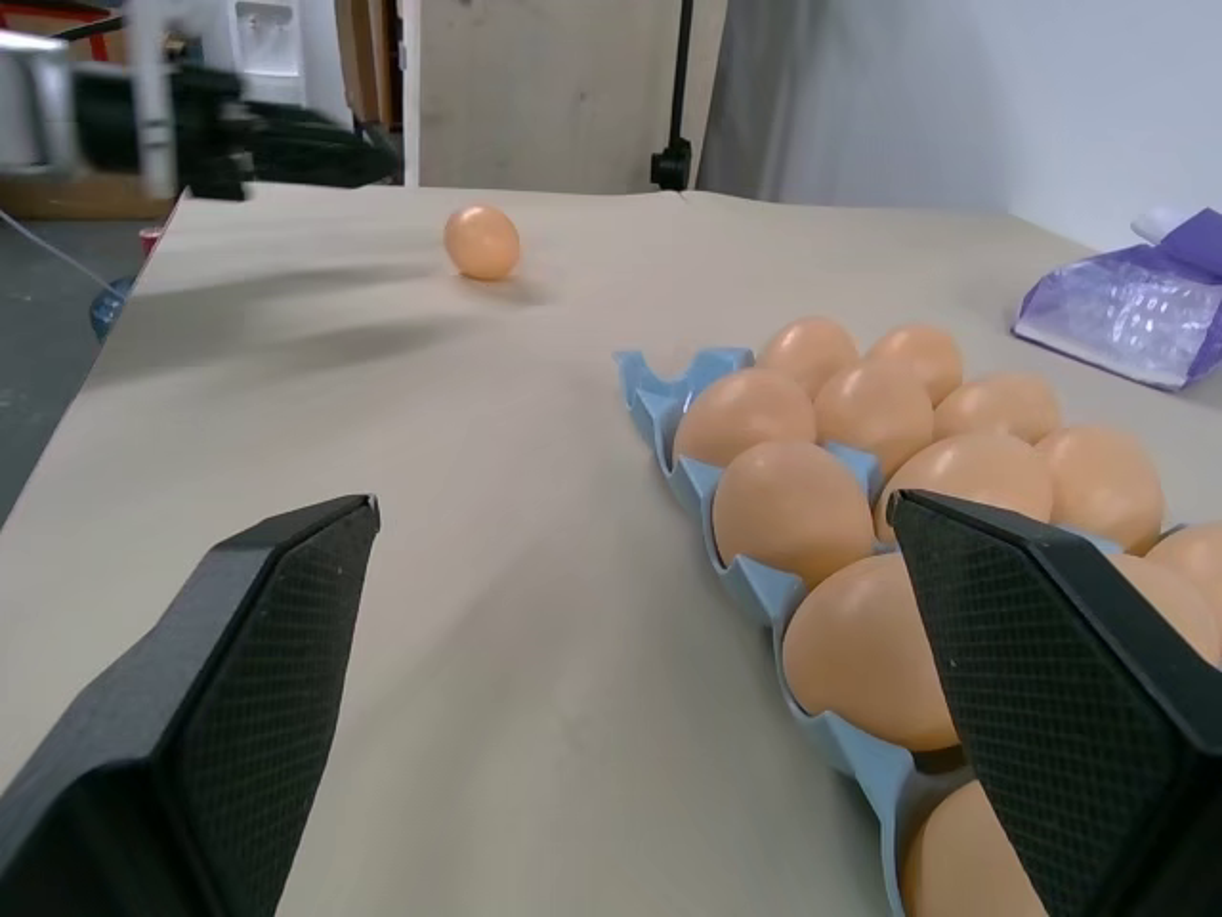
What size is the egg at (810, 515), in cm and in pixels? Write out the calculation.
Physical size ≈ 4.2 cm
Edge pixels: (718, 488), (872, 534)
Apparent size = sqrt((872 - 718)^2 + (534 - 488)^2) = 161 px
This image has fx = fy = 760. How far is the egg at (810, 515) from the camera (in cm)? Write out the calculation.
Distance from the camera = focal length * physical size / apparent size = 760 * 4.2 / 161 = 19.8 cm
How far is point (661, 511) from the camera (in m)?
0.264
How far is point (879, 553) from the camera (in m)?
0.203
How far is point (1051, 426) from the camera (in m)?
0.261
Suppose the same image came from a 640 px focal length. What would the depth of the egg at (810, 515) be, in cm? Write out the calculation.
Distance from the camera = focal length * physical size / apparent size = 640 * 4.2 / 161 = 16.7 cm
